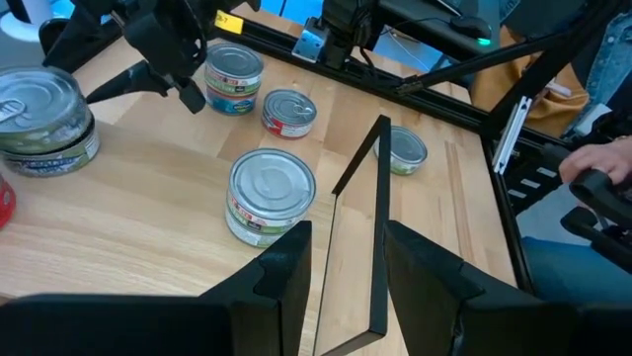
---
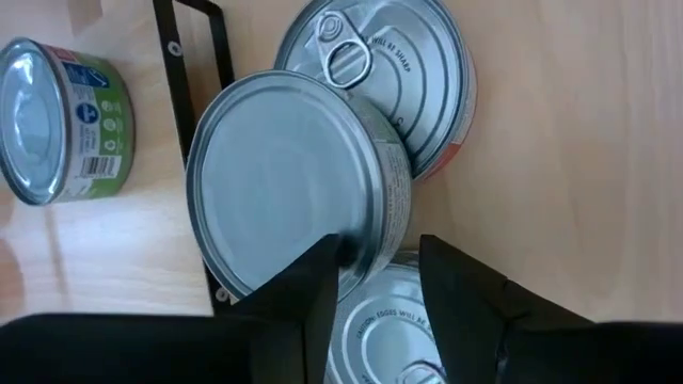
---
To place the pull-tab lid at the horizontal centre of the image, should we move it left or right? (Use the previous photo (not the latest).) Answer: right
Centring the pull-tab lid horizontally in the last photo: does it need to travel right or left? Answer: right
